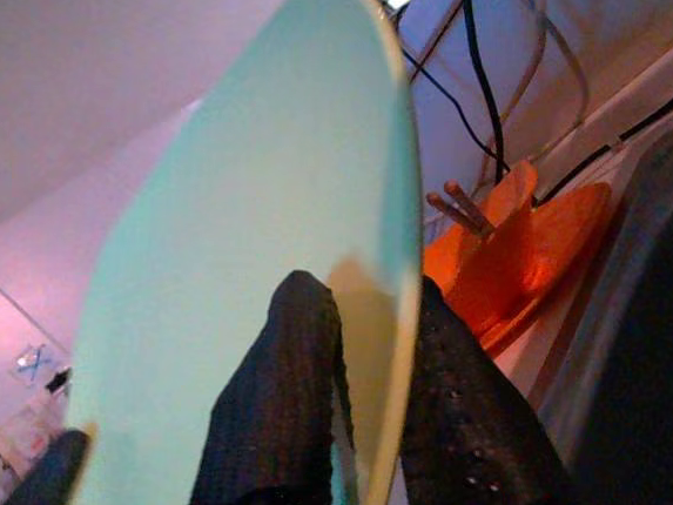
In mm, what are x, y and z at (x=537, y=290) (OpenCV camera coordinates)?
(139, 27, 327)

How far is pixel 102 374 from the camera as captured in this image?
0.225 m

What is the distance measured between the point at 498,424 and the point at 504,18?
0.440 meters

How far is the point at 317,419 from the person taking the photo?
2.48 inches

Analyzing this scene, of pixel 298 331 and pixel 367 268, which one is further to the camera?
pixel 367 268

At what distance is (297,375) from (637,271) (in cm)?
26.9

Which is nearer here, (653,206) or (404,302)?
(404,302)

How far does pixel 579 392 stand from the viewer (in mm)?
228

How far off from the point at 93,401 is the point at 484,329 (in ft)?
0.863

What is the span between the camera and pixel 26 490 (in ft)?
0.650

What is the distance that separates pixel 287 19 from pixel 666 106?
36.8 cm

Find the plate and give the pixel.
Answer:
(226, 264)

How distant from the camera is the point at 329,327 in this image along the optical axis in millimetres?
76

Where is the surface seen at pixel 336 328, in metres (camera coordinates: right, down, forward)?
(0.000, 0.013, 0.080)

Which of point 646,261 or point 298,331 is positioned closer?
point 298,331

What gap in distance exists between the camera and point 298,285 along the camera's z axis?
0.280 feet

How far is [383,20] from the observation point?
9.1cm

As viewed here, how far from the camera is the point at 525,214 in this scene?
33.1 cm
